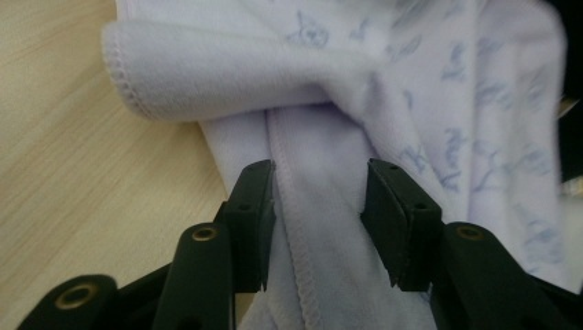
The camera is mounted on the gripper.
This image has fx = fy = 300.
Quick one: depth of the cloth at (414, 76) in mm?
It's 170 millimetres away.
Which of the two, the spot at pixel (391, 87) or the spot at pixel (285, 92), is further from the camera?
The spot at pixel (391, 87) lies farther out.
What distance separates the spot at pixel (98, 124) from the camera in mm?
123 millimetres, roughly.
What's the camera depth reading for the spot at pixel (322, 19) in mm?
I'd estimate 173 millimetres.
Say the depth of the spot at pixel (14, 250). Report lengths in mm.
Around 96 millimetres.
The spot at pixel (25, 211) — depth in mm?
102 millimetres, roughly.
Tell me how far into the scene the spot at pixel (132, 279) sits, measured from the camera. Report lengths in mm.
Estimated at 101 millimetres.
